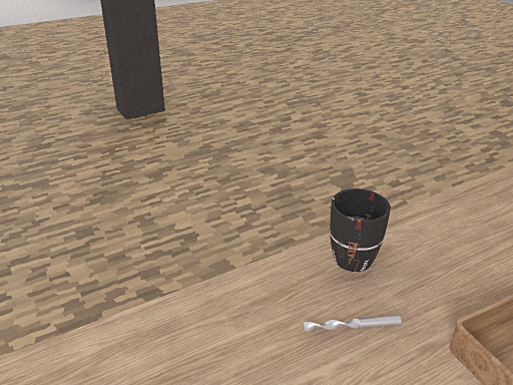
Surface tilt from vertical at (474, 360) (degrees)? 0°
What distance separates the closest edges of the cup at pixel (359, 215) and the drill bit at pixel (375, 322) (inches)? 3.2 inches
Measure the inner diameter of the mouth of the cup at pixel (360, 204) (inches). 2.6 inches
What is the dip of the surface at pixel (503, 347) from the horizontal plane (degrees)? 0°
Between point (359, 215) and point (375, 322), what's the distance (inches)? 6.2 inches
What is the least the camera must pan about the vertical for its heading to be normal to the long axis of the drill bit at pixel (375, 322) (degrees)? 6°
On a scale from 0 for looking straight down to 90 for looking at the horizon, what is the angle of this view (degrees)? 57°
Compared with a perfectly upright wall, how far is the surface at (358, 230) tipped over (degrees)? 1°
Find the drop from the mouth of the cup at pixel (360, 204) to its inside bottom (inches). 3.4 inches
